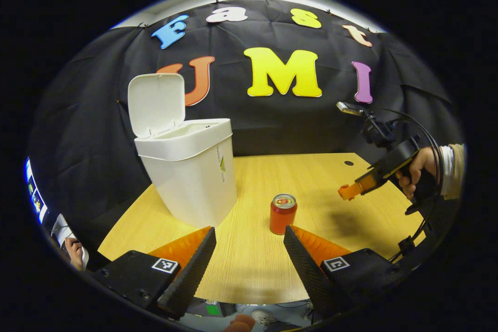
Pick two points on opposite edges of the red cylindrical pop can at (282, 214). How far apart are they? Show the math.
Real span ≈ 5.7 cm
Edge pixels: (269, 213), (295, 215)
Span in pixels = √((295 - 269)² + (215 - 213)²) = 26 px
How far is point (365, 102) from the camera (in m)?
0.528
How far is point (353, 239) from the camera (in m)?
0.273
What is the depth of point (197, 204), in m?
0.310
